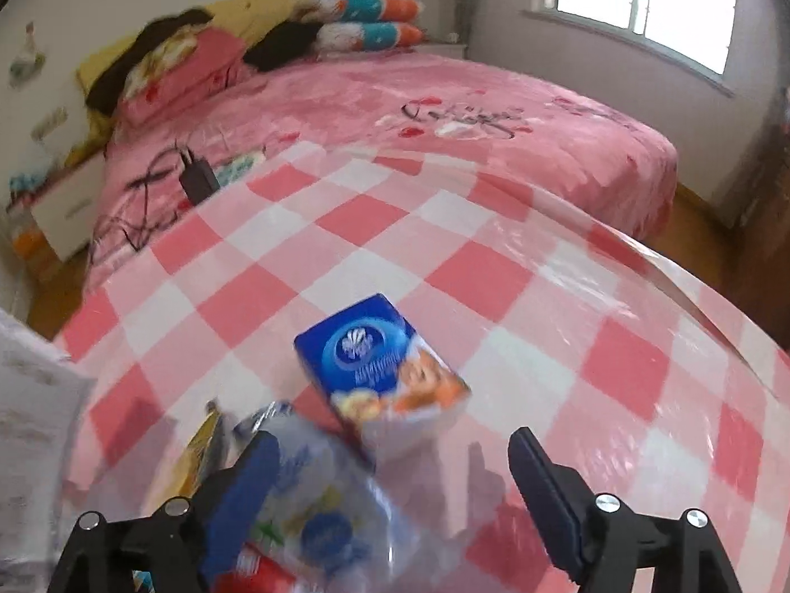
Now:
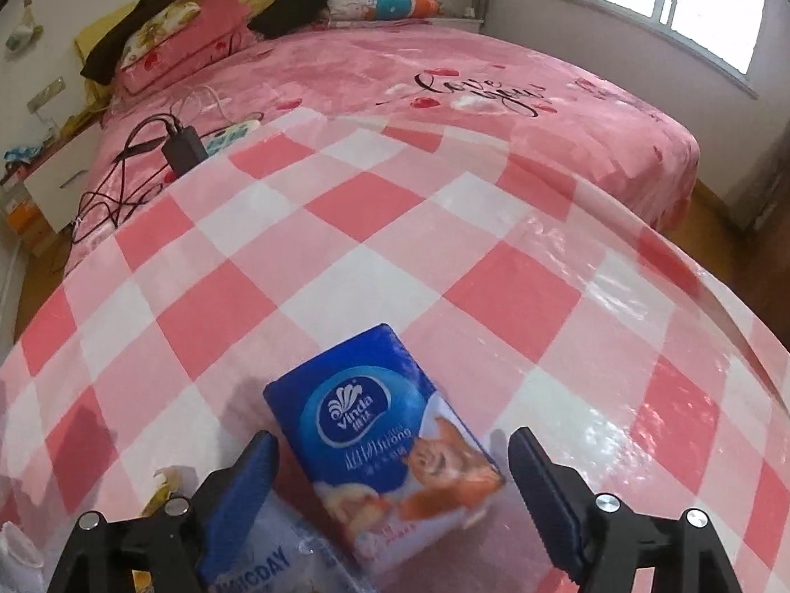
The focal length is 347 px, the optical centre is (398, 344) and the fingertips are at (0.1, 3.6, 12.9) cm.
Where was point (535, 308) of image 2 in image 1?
[496, 285]
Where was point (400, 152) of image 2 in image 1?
[389, 177]
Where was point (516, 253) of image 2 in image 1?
[482, 248]
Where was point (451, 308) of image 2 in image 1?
[430, 288]
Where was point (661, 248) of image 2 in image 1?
[609, 237]
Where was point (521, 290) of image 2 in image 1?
[485, 273]
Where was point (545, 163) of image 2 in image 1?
[508, 178]
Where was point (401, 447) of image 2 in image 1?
[393, 365]
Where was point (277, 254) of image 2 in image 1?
[295, 257]
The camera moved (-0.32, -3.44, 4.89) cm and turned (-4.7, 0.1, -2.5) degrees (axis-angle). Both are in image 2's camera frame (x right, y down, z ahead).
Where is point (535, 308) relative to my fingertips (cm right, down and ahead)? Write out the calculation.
Same point in image 1: (496, 285)
Lens distortion: small
With the camera's turn undone = (496, 285) rotated by (4.7, -0.1, 2.5) degrees = (500, 260)
Disparity in y = 260 − 308 = -48 px
Pixels from centre = 260 − 344 = -84 px
Depth = (focal length × move down − pixels from centre × move ahead) / disparity = (347 × (-3.44) − (-84) × 4.89) / (-48) = (-1193.68 − (-410.76)) / (-48) = -782.92 / (-48) = 16.3 cm
Right of the camera ≈ 6.8 cm
Down from the camera ≈ -1.8 cm
Offset = (right, down, depth) − fingertips = (6.8, -1.8, 16.3) − (0.1, 3.6, 12.9) = (6.7, -5.4, 3.4) cm
Would closing now pinch that exact spot? no
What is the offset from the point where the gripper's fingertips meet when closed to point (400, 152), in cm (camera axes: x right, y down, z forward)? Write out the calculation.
Same point in image 1: (389, 177)
Lens distortion: too large to triangulate
Depth by eye ≈ 23.4 cm
Right of the camera ≈ 0.2 cm
Down from the camera ≈ -14.5 cm
Offset = (right, down, depth) − fingertips = (0.2, -14.5, 23.4) − (0.1, 3.6, 12.9) = (0.1, -18.1, 10.5) cm
Would closing now pinch that exact spot? no
